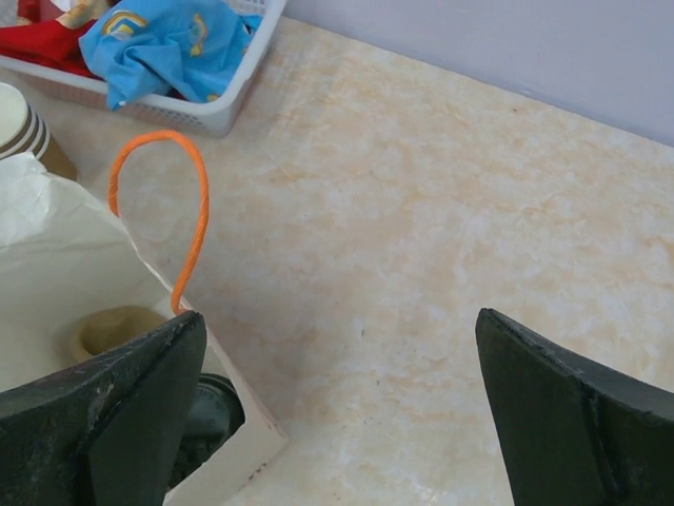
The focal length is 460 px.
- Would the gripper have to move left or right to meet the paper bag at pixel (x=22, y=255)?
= left
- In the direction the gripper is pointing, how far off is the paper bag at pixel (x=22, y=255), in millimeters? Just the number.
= 124
